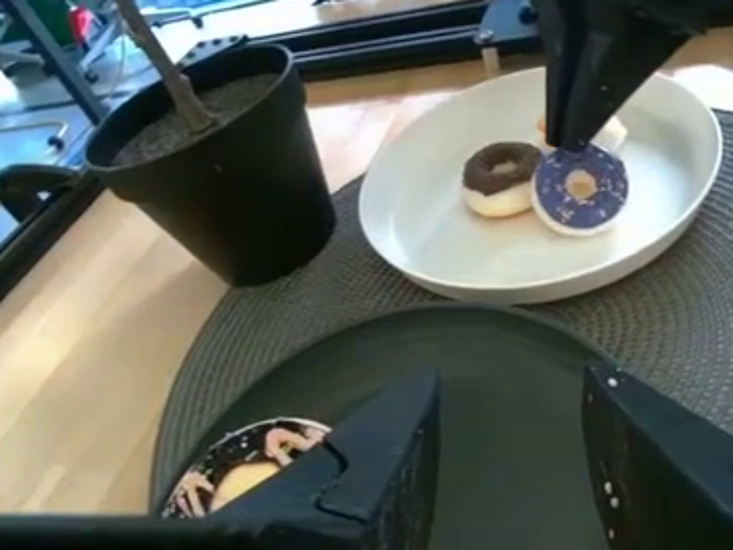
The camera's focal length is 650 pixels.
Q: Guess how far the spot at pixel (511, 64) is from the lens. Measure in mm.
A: Around 473 mm.
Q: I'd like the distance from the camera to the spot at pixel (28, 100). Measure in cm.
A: Somewhere near 383.2 cm.
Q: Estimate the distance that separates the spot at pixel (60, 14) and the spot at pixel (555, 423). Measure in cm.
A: About 390.3 cm.
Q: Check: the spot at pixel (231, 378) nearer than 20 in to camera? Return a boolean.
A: True
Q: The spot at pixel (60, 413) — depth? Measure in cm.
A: Maybe 37.3 cm.
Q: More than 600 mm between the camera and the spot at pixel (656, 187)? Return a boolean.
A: False
